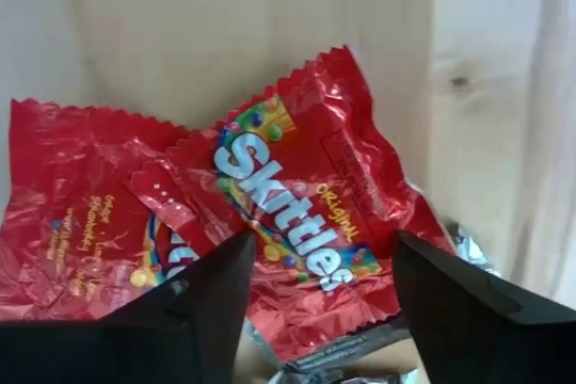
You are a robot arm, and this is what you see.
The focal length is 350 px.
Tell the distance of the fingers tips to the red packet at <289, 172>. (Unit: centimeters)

The fingertips are 3 centimeters from the red packet at <289, 172>.

